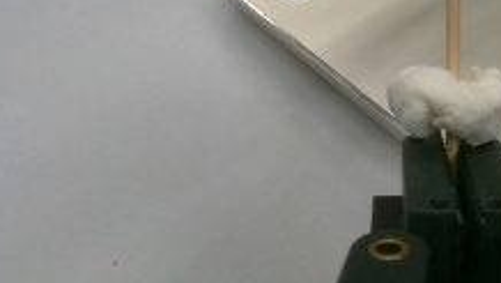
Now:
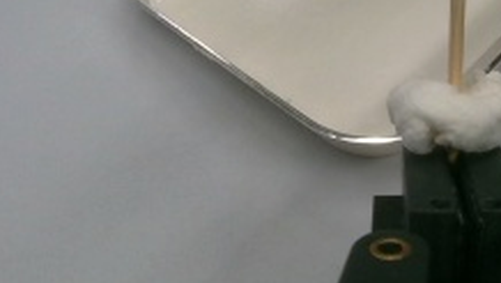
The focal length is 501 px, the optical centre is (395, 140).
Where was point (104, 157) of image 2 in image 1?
[203, 134]
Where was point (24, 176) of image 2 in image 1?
[131, 142]
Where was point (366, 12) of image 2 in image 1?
[442, 31]
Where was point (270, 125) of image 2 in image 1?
[354, 122]
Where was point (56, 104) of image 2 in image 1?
[160, 82]
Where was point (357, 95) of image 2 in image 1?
hidden
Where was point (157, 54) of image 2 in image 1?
[251, 47]
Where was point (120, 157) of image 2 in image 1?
[218, 135]
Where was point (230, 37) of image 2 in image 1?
[319, 40]
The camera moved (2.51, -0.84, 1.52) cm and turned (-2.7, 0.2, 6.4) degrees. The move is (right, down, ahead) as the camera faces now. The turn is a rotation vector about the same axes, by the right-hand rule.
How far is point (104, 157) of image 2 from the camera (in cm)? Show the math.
Same point in image 1: (203, 134)
Lens distortion: small
Without the rotation = (203, 134) rotated by (2.7, -0.2, -6.4) degrees = (200, 132)
Shift in x = 200 - 104 = 96 px
Pixels from centre = 200 - 395 = -195 px
Depth = (focal length * move right - pixels from centre * move ahead) / shift = (501 * 2.51 - (-195) * 1.52) / 96 = (1257.51 - (-296.4)) / 96 = 1553.91 / 96 = 16.2 cm
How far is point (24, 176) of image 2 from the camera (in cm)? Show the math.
Same point in image 1: (131, 142)
Lens distortion: too large to triangulate
Depth: about 15.3 cm
